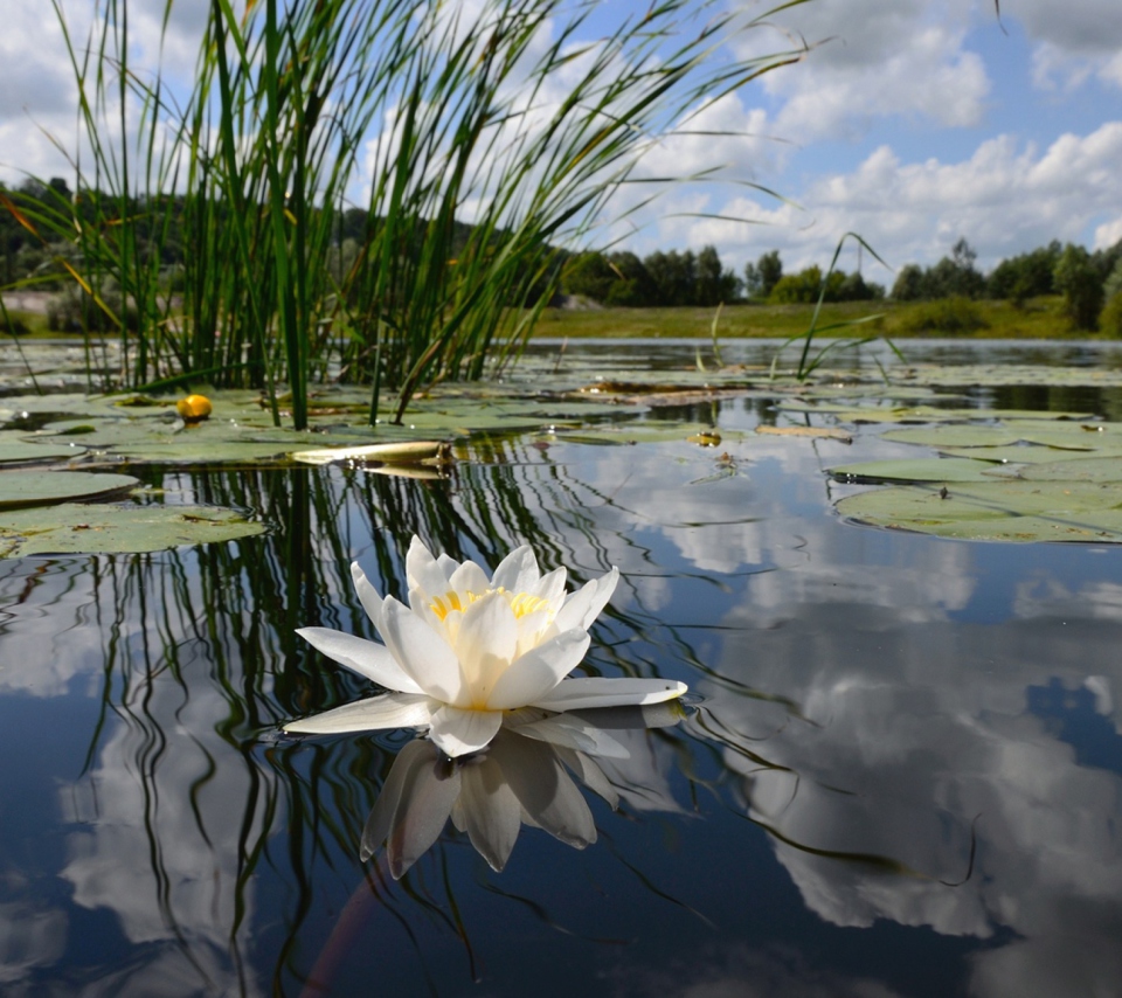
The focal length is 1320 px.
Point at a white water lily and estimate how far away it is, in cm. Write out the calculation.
Pixel: (473, 652)
Endpoints: (284, 726), (684, 684)
Apparent size = sqrt((684 - 284)**2 + (726 - 684)**2) = 402 px
True size ~ 12.5 cm
Distance from the camera = focal length * true size / apparent size = 1320 * 12.5 / 402 = 41.0 cm
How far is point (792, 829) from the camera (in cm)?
40.5
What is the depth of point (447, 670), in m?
0.410
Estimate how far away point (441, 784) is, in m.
0.408
